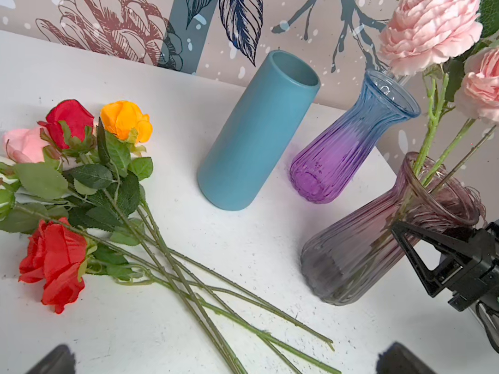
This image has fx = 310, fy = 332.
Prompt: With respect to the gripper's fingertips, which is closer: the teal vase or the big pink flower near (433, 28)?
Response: big pink flower

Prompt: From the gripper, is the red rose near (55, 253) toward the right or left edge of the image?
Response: left

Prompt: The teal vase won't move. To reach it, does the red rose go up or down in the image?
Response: up

